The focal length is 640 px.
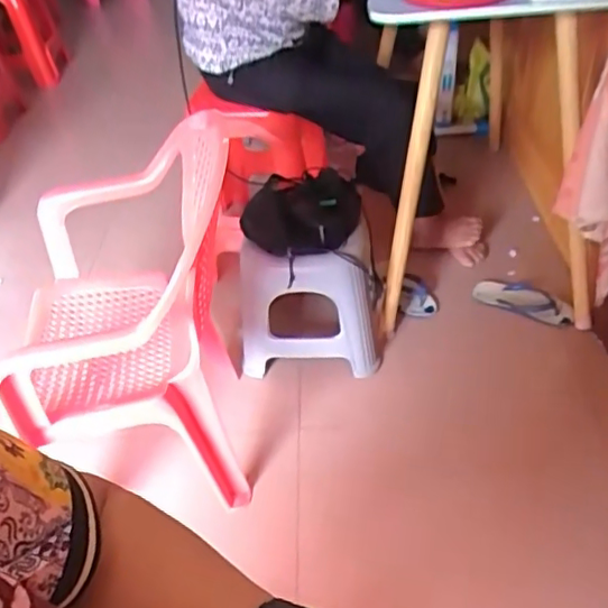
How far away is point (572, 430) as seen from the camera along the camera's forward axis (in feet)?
4.385

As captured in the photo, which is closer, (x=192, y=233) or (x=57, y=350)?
(x=57, y=350)

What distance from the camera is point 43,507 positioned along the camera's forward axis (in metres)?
0.283

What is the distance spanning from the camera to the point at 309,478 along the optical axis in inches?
56.62

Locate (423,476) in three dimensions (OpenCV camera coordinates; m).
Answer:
(0.265, 0.382, 1.411)

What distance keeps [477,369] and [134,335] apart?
891mm

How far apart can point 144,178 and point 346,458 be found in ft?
2.486

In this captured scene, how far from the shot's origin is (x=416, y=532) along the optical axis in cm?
137.8

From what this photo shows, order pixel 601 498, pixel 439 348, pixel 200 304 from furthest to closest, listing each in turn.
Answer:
pixel 439 348 → pixel 601 498 → pixel 200 304

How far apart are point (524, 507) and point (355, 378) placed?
43.7 centimetres

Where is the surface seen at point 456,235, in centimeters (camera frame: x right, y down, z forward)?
(40.5, -18.4, 169.5)

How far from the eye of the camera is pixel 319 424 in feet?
4.692

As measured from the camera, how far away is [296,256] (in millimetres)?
1252

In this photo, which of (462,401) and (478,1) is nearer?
(478,1)

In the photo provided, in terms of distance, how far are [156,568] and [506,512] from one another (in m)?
1.156

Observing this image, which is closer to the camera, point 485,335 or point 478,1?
point 478,1

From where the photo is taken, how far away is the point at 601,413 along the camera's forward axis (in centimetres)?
133.6

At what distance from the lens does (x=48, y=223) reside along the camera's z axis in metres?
1.177

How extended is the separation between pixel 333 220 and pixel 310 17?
15.54 inches

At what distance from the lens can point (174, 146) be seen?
3.395ft

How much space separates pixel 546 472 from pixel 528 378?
22.3 centimetres

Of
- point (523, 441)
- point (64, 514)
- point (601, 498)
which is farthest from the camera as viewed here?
point (523, 441)

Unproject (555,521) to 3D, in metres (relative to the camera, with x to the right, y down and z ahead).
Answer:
(0.503, 0.433, 1.270)
